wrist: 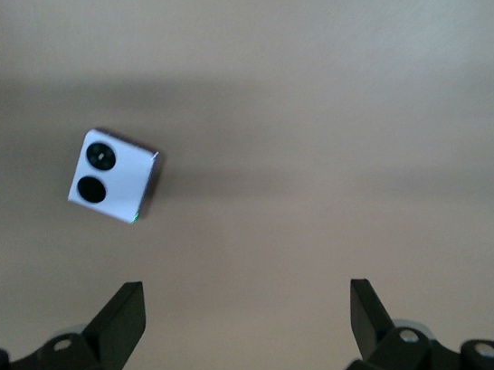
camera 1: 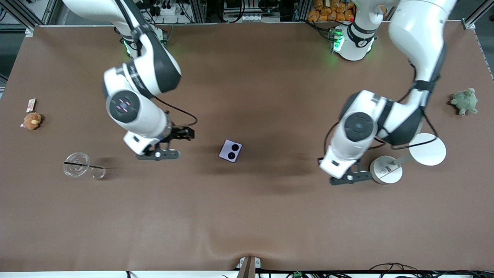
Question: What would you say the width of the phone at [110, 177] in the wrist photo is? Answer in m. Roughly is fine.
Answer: 0.08 m

